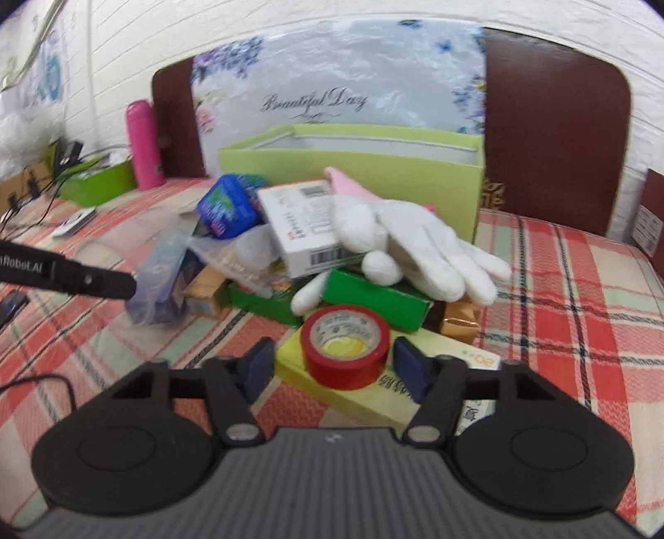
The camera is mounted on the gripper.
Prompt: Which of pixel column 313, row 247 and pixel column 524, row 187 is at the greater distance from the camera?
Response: Of the pair pixel column 313, row 247 and pixel column 524, row 187, the one farther out is pixel column 524, row 187.

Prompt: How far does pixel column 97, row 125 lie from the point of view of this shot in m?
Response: The distance from the camera to pixel column 97, row 125 is 0.667 meters.

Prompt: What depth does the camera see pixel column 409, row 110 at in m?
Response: Looking through the camera, pixel column 409, row 110 is about 0.348 meters away.

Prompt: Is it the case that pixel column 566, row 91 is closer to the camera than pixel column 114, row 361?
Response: no

